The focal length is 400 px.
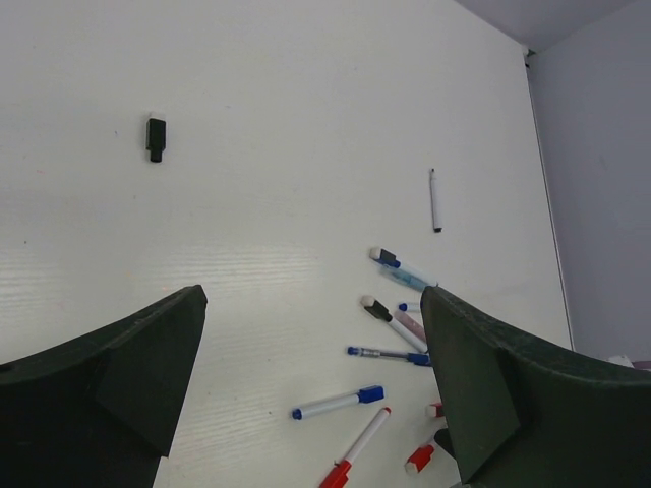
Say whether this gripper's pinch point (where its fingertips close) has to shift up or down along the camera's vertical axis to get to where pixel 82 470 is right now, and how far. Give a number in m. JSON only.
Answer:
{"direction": "down", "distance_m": 0.027}

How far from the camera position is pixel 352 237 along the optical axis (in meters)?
0.432

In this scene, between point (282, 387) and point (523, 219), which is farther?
point (523, 219)

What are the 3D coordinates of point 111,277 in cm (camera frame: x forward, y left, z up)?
(28.8, 15.8, -2.0)

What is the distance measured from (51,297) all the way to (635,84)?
0.886m

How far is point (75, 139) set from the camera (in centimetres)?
28.8

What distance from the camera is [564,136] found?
76.9 centimetres

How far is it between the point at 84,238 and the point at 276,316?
0.541 ft

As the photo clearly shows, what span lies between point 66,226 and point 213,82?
0.587ft

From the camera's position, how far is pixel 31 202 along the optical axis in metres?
0.266

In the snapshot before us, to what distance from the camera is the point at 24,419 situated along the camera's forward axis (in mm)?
62

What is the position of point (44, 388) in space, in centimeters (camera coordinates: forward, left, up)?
(6.6, 4.8, -2.3)

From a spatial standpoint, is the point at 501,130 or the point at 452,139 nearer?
the point at 452,139

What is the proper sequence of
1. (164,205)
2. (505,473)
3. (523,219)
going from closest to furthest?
1. (505,473)
2. (164,205)
3. (523,219)

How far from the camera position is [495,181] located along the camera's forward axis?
630mm

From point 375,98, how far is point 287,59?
0.126 m

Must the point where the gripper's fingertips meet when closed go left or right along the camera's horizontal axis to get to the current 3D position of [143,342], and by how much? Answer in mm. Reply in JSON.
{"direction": "left", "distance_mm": 41}

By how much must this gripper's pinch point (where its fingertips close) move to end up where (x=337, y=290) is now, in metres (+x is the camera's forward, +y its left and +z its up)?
(0.259, -0.015, -0.025)

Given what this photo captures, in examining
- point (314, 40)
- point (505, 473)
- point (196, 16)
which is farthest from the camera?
point (314, 40)

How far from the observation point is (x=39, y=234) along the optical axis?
0.266m

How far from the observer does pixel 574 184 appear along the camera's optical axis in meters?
0.753

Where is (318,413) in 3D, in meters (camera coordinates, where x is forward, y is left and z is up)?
(0.367, 0.009, -0.152)

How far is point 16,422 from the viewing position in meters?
0.061

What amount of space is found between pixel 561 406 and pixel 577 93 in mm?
880

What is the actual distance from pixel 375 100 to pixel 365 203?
140 mm

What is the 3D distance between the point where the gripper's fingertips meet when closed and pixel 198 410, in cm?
21.5
